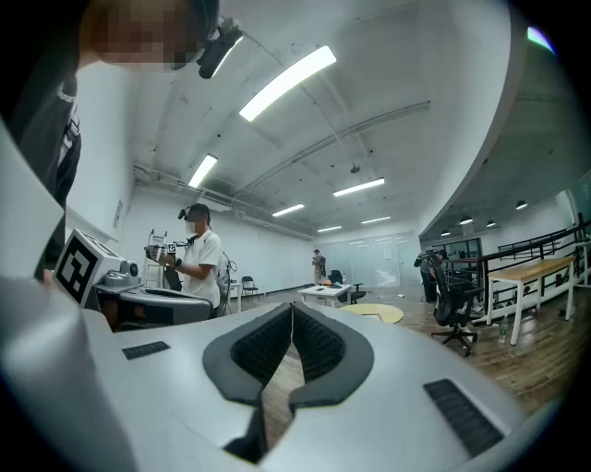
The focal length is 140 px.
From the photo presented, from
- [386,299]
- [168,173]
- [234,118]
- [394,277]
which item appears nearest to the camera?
[234,118]

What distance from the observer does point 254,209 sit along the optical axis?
16.990 ft

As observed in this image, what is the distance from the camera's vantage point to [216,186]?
12.538ft

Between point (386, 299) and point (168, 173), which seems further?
point (386, 299)

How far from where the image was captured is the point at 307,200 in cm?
552.2

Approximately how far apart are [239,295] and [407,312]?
12.156 ft

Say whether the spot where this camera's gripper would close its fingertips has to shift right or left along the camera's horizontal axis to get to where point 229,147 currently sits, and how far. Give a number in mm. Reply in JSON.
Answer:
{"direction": "left", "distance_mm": 1303}

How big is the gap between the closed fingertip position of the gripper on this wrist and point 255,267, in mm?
5408

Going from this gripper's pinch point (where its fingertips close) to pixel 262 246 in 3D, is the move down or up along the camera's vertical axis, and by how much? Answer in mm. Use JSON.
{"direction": "down", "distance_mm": 484}

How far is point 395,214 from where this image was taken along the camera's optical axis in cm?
571.0

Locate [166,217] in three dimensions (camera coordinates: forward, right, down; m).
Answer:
(3.135, -3.542, -0.461)

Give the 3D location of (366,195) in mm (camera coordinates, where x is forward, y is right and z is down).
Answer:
(5101, 2896, -1496)

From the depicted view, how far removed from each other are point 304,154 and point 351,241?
5354mm

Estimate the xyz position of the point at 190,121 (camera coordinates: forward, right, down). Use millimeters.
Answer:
(1679, -1745, -1919)

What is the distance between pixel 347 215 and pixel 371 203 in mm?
1457

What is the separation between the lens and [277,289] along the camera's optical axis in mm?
5763

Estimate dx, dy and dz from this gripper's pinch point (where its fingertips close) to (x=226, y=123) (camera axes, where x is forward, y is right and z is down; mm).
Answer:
(1833, -1148, -1965)

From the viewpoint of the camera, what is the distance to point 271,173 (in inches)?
127.20

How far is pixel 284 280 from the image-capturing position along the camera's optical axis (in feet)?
20.243

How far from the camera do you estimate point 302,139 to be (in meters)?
2.453

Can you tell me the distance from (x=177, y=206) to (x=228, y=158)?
222.8cm

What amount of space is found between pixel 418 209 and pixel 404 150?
3041 mm

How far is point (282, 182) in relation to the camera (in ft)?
13.818

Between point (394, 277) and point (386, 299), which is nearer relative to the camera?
point (386, 299)

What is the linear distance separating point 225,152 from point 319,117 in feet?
6.656

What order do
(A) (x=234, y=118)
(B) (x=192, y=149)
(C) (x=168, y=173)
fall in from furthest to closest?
(C) (x=168, y=173), (B) (x=192, y=149), (A) (x=234, y=118)

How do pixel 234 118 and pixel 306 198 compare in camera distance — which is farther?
pixel 306 198
